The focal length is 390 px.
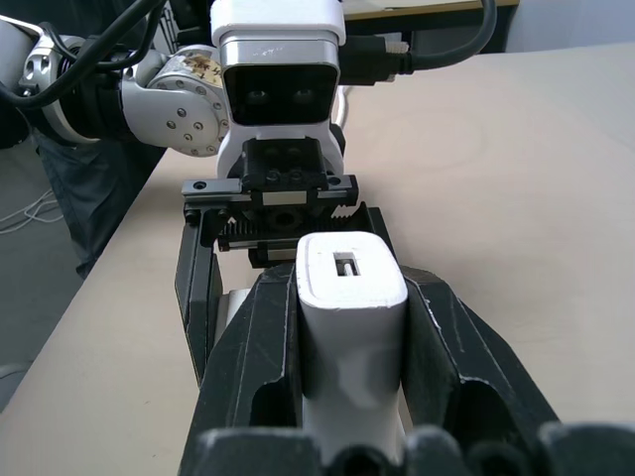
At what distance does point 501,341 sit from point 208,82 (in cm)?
21.3

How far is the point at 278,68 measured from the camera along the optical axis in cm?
12.5

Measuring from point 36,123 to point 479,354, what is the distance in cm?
29.1

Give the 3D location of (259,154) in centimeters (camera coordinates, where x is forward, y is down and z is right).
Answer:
(15.5, -3.3, -2.1)

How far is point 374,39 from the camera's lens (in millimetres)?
144

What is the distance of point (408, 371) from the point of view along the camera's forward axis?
7.6 centimetres

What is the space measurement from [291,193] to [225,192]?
25 mm

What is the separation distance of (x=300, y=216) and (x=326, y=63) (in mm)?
60

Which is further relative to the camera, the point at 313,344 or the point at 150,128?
the point at 150,128

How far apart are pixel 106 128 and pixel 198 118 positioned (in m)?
0.066

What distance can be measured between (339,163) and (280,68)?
55 millimetres

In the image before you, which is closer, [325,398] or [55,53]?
[325,398]

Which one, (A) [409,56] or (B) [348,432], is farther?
(A) [409,56]

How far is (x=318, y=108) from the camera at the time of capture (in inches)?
5.76

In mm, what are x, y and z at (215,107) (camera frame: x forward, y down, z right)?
(232, -77, -57)

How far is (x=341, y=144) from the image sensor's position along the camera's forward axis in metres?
0.199

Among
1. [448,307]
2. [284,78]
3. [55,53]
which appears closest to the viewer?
[448,307]

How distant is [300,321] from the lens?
0.076 metres

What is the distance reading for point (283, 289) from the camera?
7.8cm

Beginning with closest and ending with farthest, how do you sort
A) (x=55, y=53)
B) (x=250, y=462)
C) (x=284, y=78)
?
(x=250, y=462)
(x=284, y=78)
(x=55, y=53)

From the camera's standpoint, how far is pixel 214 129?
9.43 inches

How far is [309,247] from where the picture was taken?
9.1 cm

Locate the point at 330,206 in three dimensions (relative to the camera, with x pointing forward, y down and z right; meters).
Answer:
(0.158, -0.012, 0.008)
